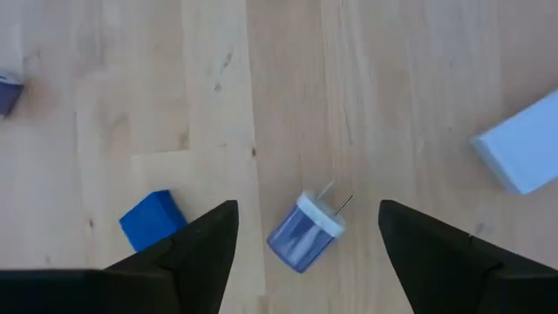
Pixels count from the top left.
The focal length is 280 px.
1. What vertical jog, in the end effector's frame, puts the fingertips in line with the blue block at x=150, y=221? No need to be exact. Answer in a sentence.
It's 4 cm down in the gripper's frame.
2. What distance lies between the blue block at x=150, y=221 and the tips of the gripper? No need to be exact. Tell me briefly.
About 11 cm.
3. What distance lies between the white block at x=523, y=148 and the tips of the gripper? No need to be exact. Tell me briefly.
About 11 cm.
